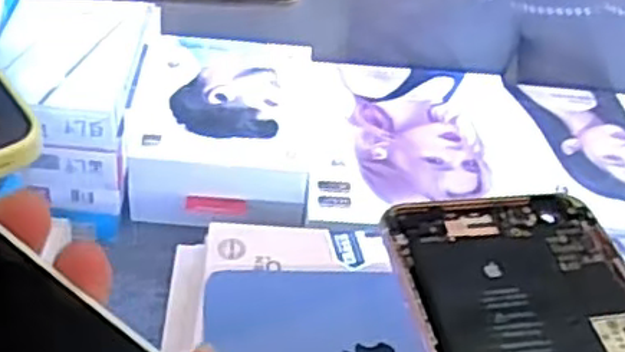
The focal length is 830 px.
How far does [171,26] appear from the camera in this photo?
0.725 meters

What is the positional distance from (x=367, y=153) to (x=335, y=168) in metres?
0.036

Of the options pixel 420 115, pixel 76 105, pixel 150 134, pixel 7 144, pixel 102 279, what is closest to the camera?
pixel 102 279

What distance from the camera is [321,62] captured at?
0.730 m

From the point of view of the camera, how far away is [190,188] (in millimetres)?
627

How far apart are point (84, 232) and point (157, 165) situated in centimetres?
7.6

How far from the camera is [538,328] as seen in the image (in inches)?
9.97

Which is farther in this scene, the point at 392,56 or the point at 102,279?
the point at 392,56

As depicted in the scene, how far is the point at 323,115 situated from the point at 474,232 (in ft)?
1.309

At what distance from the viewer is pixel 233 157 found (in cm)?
63.0

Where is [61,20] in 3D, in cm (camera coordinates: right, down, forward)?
(-18.9, -11.6, 61.1)

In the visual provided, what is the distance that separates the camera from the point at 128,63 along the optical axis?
620mm

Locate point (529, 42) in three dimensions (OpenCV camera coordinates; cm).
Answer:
(20.2, -12.5, 78.3)

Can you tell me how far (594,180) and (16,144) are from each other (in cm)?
50.7

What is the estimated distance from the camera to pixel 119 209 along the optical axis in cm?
61.6

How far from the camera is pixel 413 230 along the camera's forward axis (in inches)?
11.16

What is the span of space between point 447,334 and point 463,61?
1.793ft

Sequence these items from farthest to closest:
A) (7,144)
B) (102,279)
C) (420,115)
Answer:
1. (420,115)
2. (7,144)
3. (102,279)

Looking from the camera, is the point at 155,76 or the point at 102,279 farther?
the point at 155,76

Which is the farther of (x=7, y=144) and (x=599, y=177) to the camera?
(x=599, y=177)

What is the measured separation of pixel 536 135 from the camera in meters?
0.700

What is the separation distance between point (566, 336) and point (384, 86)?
0.489 metres

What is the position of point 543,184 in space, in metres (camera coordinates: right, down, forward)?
(0.179, 0.006, 0.657)
